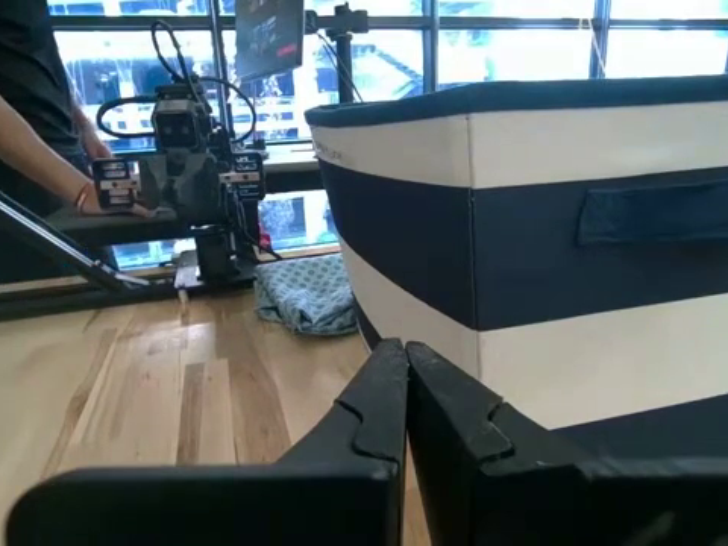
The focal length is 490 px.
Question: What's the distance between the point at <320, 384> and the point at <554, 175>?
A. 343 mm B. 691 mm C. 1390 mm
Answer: A. 343 mm

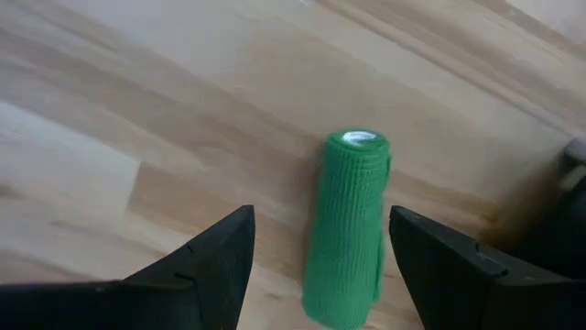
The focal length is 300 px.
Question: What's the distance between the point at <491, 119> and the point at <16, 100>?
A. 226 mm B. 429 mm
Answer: A. 226 mm

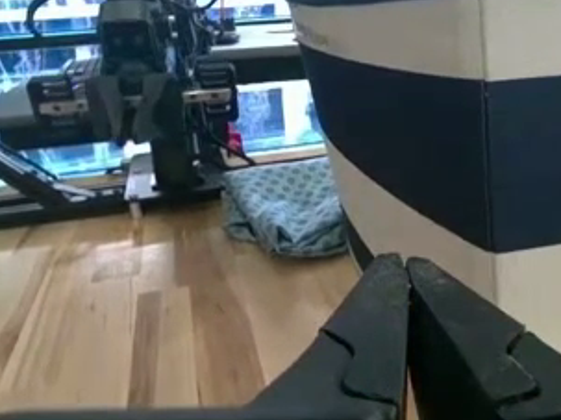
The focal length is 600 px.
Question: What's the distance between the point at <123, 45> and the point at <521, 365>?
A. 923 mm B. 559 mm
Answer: B. 559 mm

